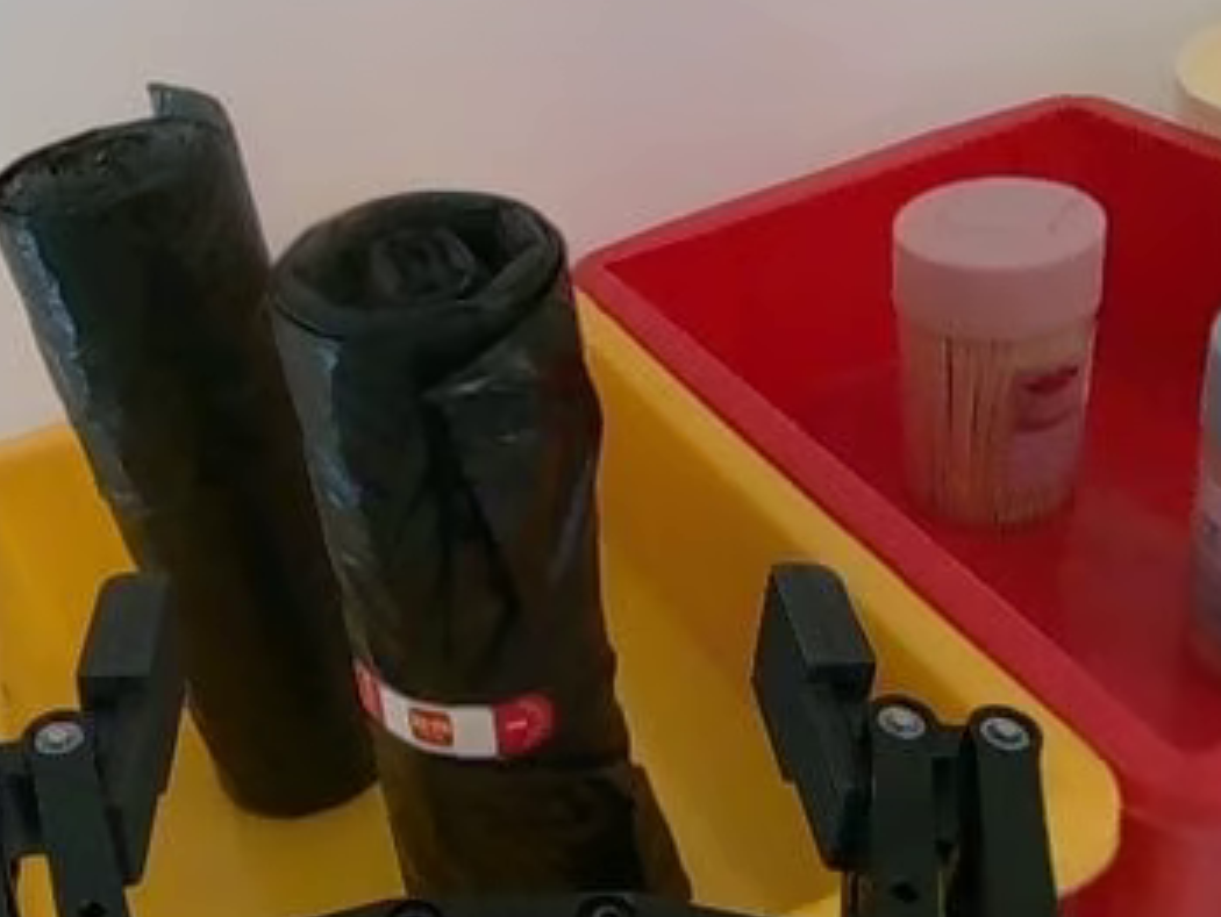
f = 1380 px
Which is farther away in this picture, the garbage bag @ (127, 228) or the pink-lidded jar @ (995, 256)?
The pink-lidded jar.
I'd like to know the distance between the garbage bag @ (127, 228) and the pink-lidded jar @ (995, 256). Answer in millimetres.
226 millimetres.
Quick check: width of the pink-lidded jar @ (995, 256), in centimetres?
4.9 centimetres.
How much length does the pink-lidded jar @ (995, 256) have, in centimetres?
9.8 centimetres.
